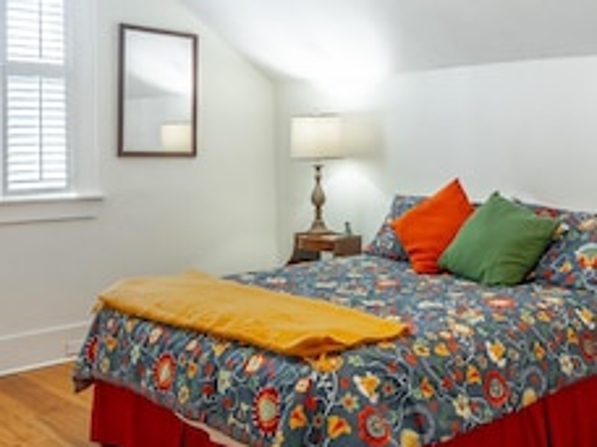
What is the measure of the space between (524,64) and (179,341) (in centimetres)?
230

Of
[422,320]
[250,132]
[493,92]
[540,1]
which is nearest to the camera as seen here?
[422,320]

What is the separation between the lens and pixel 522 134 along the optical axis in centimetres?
384

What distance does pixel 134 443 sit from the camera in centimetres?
299

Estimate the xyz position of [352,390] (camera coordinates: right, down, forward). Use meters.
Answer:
(0.15, 0.45, 2.12)

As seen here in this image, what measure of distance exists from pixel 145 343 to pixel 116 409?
44cm

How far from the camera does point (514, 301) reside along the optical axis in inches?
114

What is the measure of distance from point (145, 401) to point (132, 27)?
2.52 m

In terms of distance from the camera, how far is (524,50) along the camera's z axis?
3.72 m

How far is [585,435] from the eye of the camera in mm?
2897

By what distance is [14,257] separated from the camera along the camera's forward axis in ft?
13.9

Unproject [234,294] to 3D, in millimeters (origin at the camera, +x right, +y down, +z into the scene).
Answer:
(-235, 254, 2909)

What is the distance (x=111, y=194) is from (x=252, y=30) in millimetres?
1352

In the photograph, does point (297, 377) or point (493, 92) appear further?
point (493, 92)

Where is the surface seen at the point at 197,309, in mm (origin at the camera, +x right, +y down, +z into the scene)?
(-346, 289, 2704)

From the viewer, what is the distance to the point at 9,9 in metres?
4.08

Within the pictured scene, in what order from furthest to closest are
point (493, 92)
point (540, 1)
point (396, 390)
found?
point (493, 92), point (540, 1), point (396, 390)

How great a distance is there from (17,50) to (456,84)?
2.45 meters

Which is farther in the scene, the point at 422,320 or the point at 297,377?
the point at 422,320

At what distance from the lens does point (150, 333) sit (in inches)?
110

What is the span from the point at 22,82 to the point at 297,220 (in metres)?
2.03

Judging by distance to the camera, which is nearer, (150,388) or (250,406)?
(250,406)

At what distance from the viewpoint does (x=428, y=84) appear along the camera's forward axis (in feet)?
14.0
